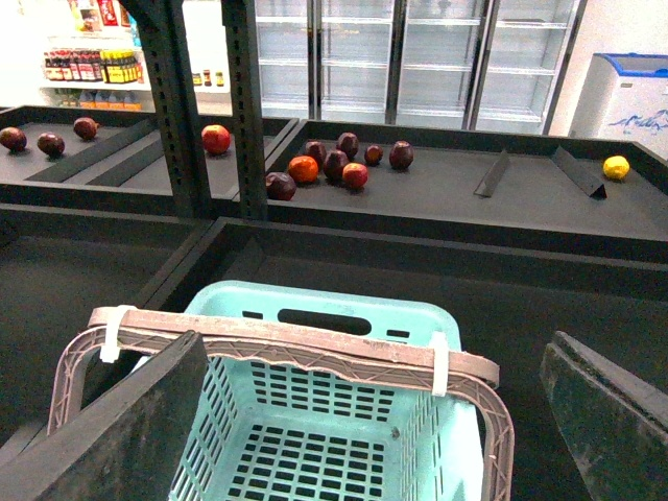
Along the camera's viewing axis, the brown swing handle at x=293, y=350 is 253 mm out.
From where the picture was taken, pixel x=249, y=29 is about 687 mm away.
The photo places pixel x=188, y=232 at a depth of 892 mm.
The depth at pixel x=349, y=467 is 494 mm.
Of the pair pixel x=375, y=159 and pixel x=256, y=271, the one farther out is pixel x=375, y=159.
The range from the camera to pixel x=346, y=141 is 1411 mm.
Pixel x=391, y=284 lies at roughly 810 mm from the camera.
